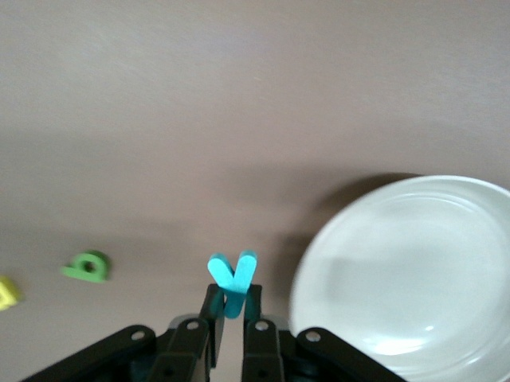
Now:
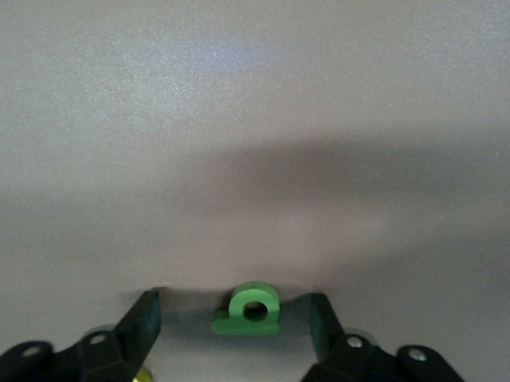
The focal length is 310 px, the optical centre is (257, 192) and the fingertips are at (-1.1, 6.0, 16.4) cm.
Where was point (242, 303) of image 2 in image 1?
[81, 260]
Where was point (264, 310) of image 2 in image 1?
[95, 268]
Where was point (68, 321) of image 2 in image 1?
out of view
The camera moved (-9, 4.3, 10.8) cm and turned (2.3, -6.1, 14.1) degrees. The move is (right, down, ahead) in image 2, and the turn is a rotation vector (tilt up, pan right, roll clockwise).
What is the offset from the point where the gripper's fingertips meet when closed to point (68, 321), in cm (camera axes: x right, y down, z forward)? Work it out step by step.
In image 1: out of view, so can't triangulate
Depth ≈ 15.7 cm
Right of the camera = (x - centre x) × depth / focal length = (68 - 257) × 15.7 / 310 = -9.6 cm
Down from the camera = (y - centre y) × depth / focal length = (321 - 192) × 15.7 / 310 = 6.5 cm
From the fingertips = (right, down, depth) - fingertips = (-9.6, 6.5, 15.7) - (-1.1, 6.0, 16.4) = (-8.5, 0.5, -0.7) cm
Between the fingers? no
